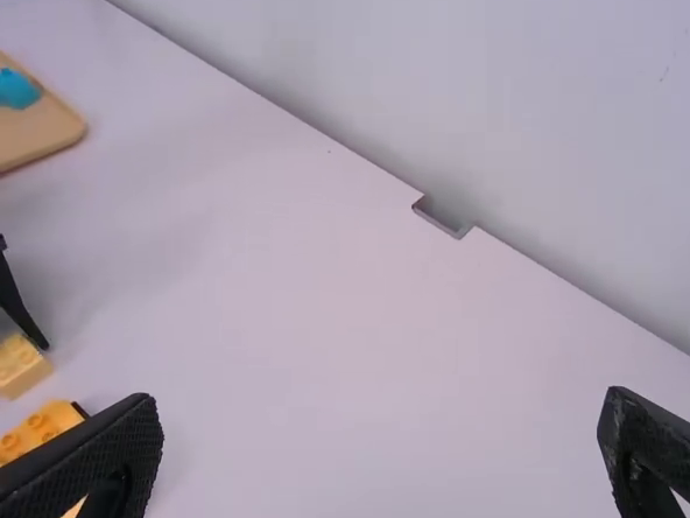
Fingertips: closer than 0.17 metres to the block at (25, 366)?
No
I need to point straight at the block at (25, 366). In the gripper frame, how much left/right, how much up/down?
Left by 0.246 metres, then down by 0.140 metres
